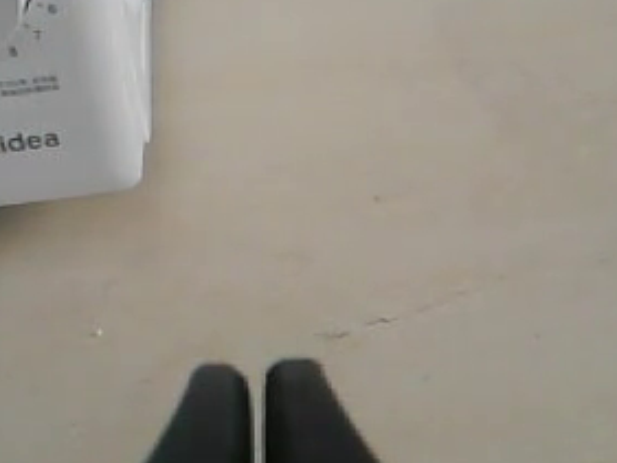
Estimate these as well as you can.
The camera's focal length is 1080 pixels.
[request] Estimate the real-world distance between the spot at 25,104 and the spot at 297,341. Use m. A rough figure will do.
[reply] 0.12 meters
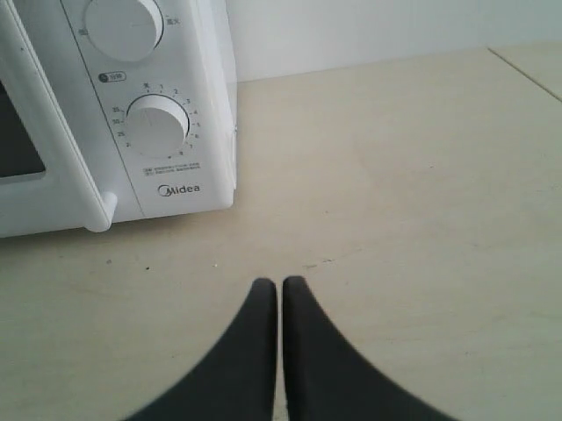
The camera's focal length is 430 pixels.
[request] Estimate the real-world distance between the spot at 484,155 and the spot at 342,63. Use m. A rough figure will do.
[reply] 0.29 meters
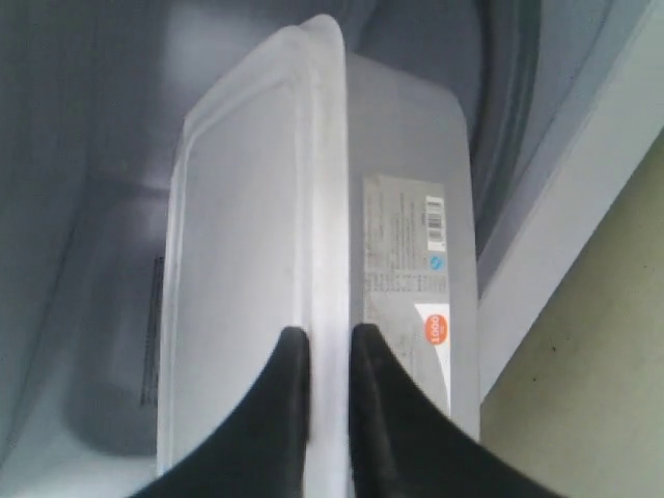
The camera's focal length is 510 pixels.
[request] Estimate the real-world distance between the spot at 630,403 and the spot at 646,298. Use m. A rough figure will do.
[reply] 0.04 meters
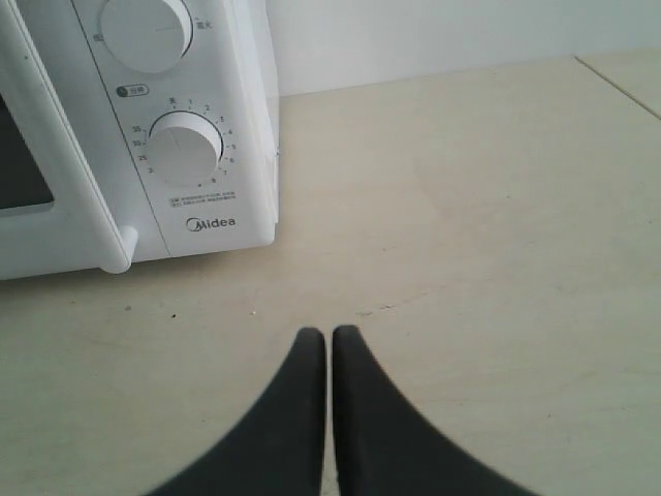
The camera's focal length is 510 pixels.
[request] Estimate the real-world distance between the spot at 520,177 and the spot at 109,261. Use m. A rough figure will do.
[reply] 0.35 meters
